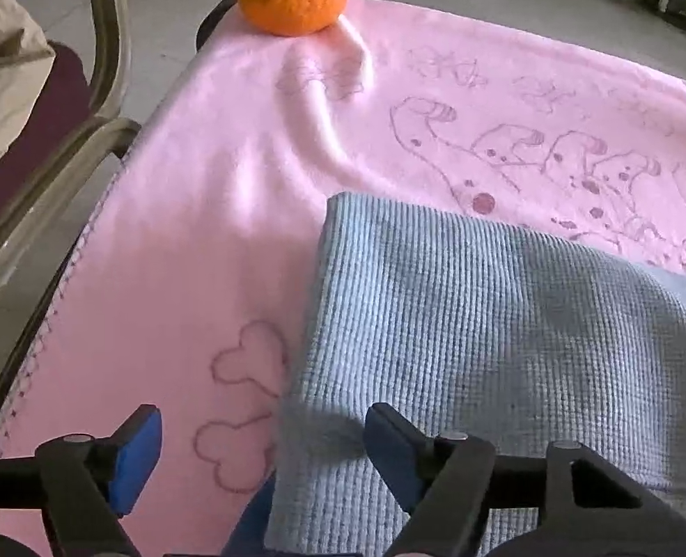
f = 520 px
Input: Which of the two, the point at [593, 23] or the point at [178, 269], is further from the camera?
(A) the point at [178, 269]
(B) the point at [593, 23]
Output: (B) the point at [593, 23]
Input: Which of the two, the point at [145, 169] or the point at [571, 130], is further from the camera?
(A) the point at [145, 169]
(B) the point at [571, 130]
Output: (B) the point at [571, 130]
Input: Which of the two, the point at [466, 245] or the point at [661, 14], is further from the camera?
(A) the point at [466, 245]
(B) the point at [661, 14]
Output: (B) the point at [661, 14]
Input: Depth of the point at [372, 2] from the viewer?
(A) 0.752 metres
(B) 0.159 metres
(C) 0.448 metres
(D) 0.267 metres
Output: (C) 0.448 metres
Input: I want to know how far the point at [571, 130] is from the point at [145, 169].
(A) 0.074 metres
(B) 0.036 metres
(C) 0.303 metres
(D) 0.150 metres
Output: (C) 0.303 metres
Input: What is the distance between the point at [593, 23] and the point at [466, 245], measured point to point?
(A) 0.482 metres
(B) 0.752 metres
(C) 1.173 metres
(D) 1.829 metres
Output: (D) 1.829 metres
